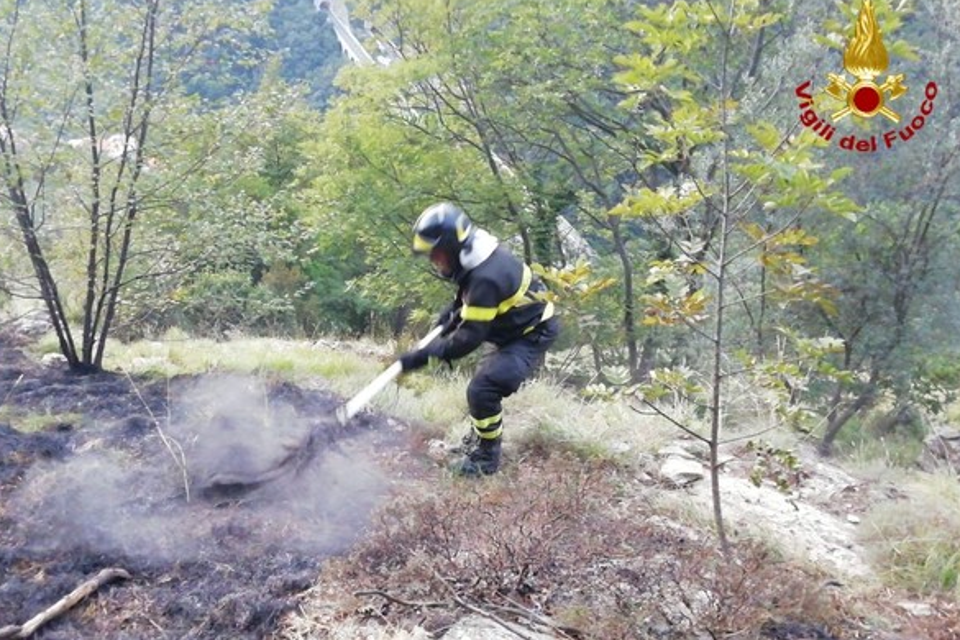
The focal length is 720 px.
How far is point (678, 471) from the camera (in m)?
4.92
